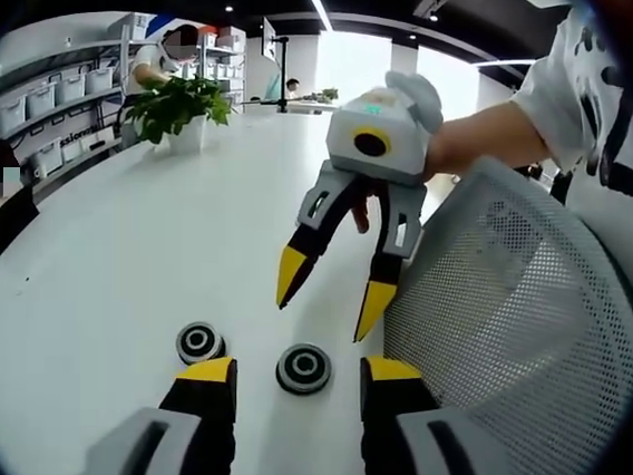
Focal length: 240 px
the point at (x=332, y=424) distance from viewpoint (centimeters): 14
farther item, the point at (x=506, y=290) vs the point at (x=124, y=174): point at (x=124, y=174)
distance camera to the point at (x=300, y=249) (centimeters): 18
distance camera to the point at (x=135, y=407) (centimeters): 11
line length the point at (x=124, y=174) to the point at (x=506, y=290) (centimeters): 91
viewer distance to the point at (x=349, y=381) (centimeters): 17
the point at (x=135, y=407) ↔ the point at (x=349, y=381) distance (centimeters): 19
the point at (x=232, y=122) depth value (centimeters): 126
